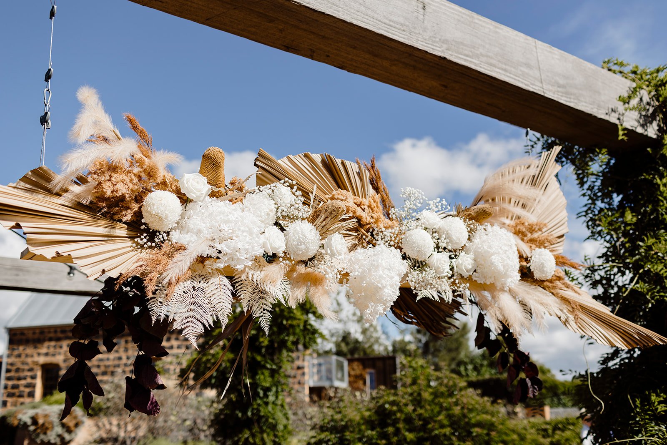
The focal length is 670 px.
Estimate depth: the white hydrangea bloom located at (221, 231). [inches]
51.5 in.

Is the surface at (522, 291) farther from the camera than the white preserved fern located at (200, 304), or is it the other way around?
The surface at (522, 291).

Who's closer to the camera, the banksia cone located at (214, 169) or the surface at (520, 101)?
The banksia cone located at (214, 169).

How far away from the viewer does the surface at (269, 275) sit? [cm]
134.0 cm.

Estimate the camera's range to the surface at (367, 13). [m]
1.533 m.

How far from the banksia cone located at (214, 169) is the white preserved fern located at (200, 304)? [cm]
30.0 cm.

